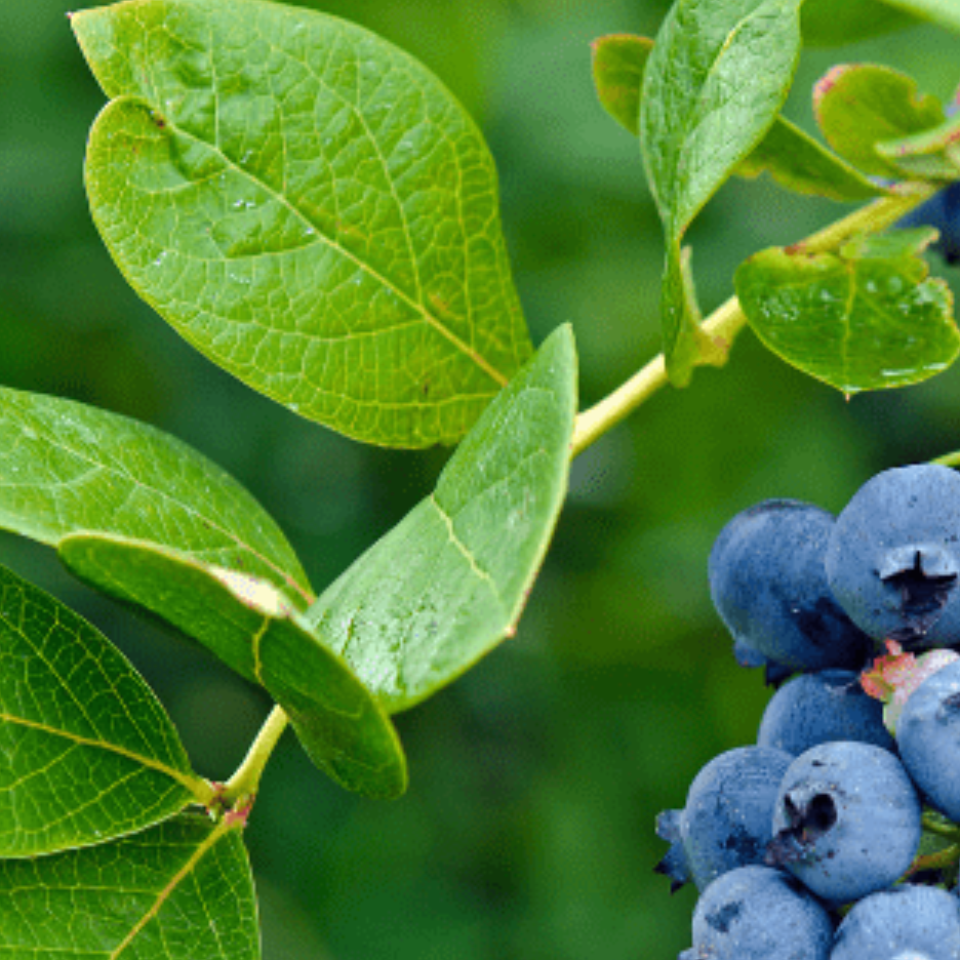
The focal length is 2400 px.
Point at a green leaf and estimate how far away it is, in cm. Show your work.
Position in the image: (303, 210)
Edge pixels: (109, 7), (487, 401)
Span in pixels = √((487 - 109)² + (401 - 7)²) = 546 px
True span ≈ 4.6 cm
Depth = focal length · true span / span in pixels = 2400 · 4.6 / 546 = 20.2 cm
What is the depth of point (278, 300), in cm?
20.2
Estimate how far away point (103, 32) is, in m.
0.194
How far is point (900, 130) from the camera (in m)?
0.210
